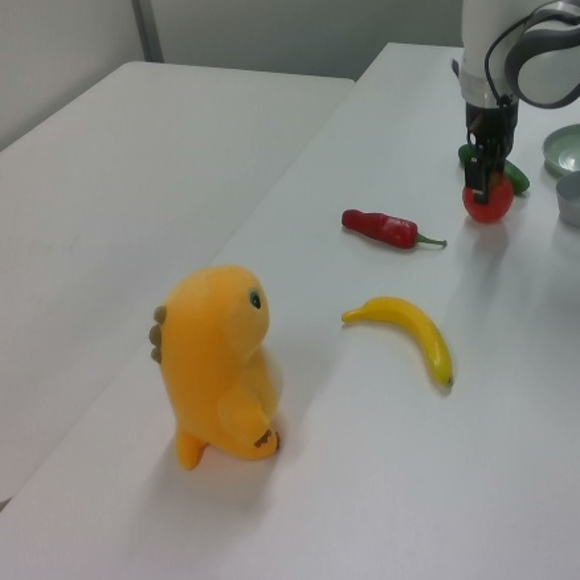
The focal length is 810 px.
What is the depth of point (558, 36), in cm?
95.1
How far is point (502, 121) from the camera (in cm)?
114.3
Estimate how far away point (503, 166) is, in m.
1.272
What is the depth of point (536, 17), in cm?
100.8
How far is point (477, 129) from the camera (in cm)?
116.2
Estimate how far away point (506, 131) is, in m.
1.158
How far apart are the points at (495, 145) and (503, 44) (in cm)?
17.8
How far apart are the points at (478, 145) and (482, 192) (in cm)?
8.1
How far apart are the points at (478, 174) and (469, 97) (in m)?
0.115
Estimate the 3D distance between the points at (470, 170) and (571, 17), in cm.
26.8
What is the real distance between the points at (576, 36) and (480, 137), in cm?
25.4
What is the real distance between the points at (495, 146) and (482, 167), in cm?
4.6
